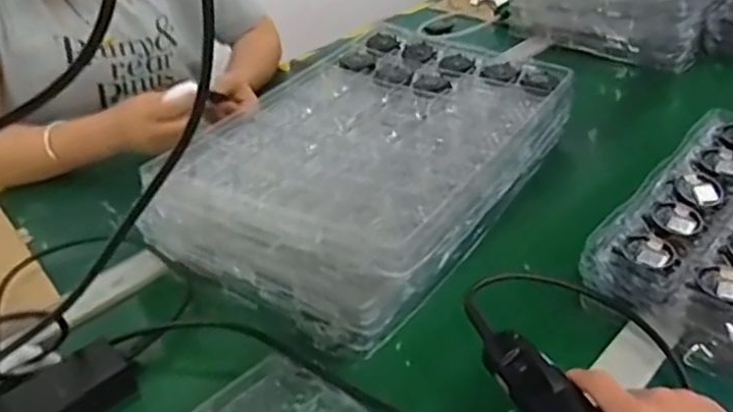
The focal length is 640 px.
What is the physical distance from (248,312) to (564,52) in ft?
2.33

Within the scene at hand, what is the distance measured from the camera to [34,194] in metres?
0.89

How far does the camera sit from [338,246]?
20.91 inches

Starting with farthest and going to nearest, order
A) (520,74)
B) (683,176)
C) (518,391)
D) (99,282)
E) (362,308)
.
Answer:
(520,74)
(99,282)
(683,176)
(362,308)
(518,391)

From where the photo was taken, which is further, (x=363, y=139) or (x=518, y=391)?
(x=363, y=139)

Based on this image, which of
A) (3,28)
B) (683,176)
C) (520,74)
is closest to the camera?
(683,176)

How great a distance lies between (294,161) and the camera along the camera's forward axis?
2.161 ft

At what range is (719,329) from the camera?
0.48 meters

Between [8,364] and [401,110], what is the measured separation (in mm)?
453

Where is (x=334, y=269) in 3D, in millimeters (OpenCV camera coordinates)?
(-25, 52, 547)

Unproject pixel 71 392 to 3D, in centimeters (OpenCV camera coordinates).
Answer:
(-23.5, 14.8, 56.0)

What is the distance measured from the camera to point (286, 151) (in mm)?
680

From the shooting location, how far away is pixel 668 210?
581mm

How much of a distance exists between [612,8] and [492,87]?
314 mm

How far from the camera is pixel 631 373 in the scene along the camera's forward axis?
524mm

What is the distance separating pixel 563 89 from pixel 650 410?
1.527 feet

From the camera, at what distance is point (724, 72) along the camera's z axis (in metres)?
0.94

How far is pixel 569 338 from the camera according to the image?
663 mm

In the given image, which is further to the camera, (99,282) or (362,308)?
(99,282)

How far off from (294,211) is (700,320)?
13.62 inches

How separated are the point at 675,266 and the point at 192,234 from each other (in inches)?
17.36

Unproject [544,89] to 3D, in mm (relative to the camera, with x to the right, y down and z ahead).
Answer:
(220, -144, 764)

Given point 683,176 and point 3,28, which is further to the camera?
point 3,28
